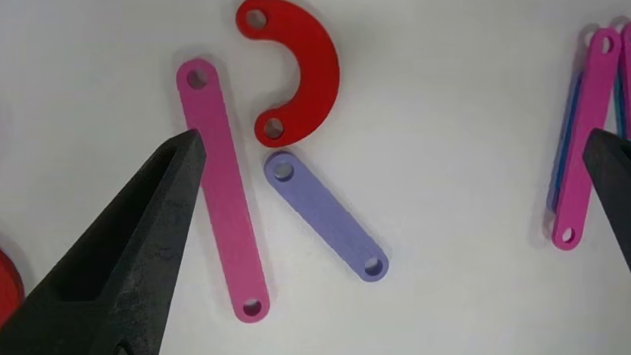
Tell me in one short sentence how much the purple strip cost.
I can't tell its price from the photo.
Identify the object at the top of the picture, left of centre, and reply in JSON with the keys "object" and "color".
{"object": "curved strip with a hole at each end", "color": "red"}
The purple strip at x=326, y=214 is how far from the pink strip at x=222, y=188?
I get 53 millimetres.
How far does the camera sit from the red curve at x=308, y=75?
Depth: 231 millimetres.
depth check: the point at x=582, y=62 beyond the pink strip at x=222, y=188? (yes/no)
yes
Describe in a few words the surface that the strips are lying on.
A plain, smooth white surface
